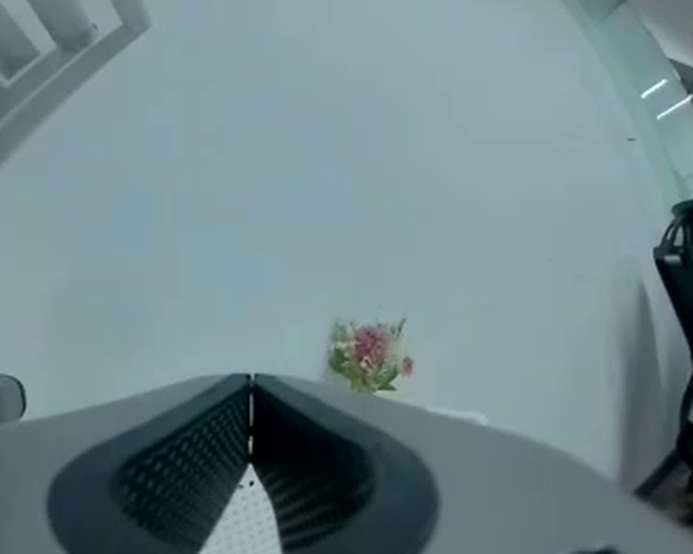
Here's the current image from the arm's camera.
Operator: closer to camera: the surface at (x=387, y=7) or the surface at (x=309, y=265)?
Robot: The surface at (x=309, y=265)
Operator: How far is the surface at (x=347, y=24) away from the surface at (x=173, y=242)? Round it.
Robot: 82 centimetres
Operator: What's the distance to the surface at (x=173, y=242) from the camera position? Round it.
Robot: 61 centimetres
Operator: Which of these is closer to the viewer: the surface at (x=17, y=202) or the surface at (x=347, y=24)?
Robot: The surface at (x=17, y=202)
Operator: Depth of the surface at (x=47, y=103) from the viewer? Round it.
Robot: 52 centimetres
